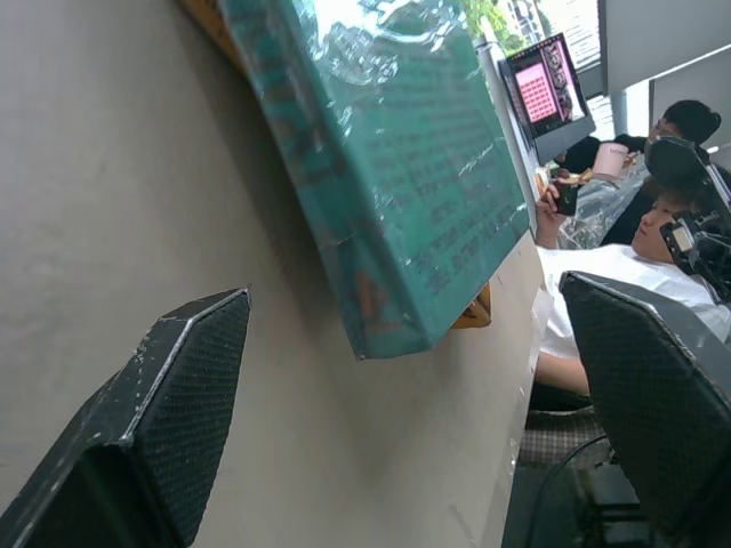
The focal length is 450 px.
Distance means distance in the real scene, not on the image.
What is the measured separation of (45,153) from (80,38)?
1.50 inches

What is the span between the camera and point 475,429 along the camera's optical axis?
0.868ft

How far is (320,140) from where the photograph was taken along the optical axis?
0.458ft

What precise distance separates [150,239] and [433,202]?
0.103m

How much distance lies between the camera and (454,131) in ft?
0.710

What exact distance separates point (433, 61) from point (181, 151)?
0.432 feet

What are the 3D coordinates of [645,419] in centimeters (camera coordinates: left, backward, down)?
(-4.5, -7.1, 2.3)

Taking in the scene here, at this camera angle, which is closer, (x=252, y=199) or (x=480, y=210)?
(x=252, y=199)

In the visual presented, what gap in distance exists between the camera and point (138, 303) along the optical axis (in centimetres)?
11.0

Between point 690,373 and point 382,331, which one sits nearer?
point 690,373

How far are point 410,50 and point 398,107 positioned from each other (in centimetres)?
4.3

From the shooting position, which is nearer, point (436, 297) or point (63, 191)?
point (63, 191)

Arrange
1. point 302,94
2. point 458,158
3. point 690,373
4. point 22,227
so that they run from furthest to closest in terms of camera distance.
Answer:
1. point 458,158
2. point 302,94
3. point 22,227
4. point 690,373

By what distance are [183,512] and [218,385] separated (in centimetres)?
2.1

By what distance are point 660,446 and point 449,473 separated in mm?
167

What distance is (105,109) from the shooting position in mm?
117

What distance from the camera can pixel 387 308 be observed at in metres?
0.145

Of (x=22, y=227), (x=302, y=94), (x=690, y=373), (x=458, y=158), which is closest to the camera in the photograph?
(x=690, y=373)

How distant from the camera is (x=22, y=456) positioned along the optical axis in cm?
8.3

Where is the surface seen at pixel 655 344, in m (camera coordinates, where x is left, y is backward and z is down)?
(-0.045, -0.069, 0.011)

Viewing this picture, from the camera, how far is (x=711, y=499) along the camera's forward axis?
2.39 inches

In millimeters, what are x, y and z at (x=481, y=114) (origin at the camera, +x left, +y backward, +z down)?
(-66, -255, -92)

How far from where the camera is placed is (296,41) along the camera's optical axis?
0.431 ft
